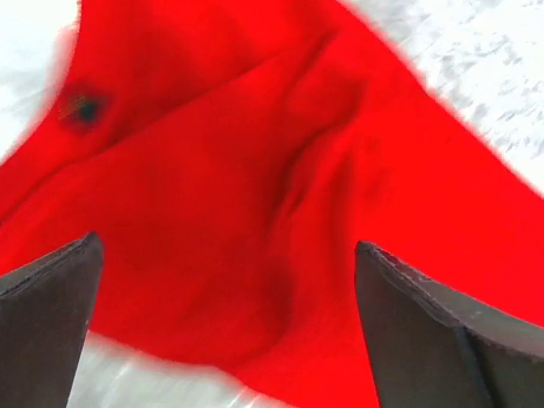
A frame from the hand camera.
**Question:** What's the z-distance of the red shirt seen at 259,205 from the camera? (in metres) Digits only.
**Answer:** 0.250

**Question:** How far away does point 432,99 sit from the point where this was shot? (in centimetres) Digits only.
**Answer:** 27.1

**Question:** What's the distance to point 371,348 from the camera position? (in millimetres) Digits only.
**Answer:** 133

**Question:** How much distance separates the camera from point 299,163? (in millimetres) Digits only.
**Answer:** 251

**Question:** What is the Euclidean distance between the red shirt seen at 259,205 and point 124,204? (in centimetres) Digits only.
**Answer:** 7.0

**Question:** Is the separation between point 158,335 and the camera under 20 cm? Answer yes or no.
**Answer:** No

